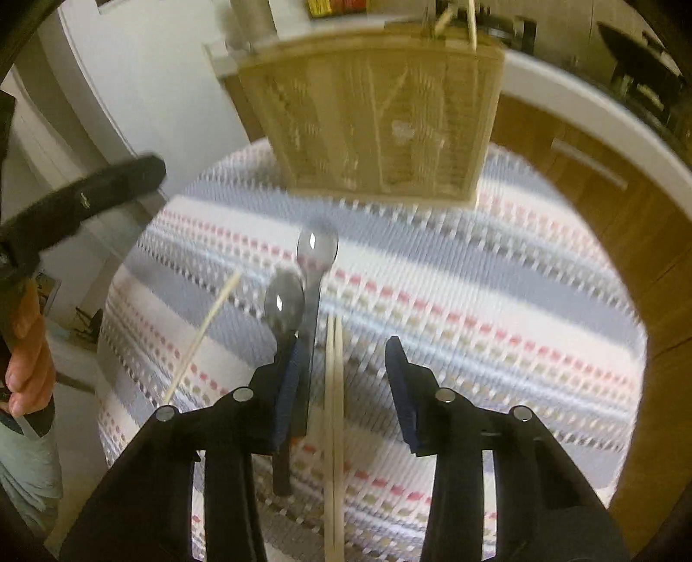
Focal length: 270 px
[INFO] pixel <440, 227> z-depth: 218 mm.
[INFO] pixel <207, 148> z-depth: 482 mm.
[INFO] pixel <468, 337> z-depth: 175 mm.
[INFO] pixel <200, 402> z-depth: 189 mm.
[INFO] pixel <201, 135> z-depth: 451 mm.
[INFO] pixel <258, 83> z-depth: 148 mm.
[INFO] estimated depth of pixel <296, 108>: 166 mm.
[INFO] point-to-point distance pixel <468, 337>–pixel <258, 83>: 243 mm.
